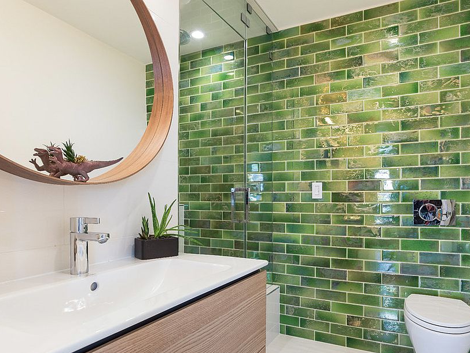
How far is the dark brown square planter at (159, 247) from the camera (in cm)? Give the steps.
Opposite edges: (133, 248), (178, 248)
True size ≈ 19.4 cm
Apparent size = 178 − 133 = 45 px
Focal length ≈ 330 px
Distance from the camera = focal length × true size / apparent size = 330 × 19.4 / 45 = 142.3 cm
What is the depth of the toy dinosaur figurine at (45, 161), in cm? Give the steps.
Opposite edges: (34, 148), (56, 172)
True size ≈ 10.7 cm
Apparent size = √((56 − 34)² + (172 − 148)²) = 33 px
Distance from the camera = focal length × true size / apparent size = 330 × 10.7 / 33 = 107.0 cm
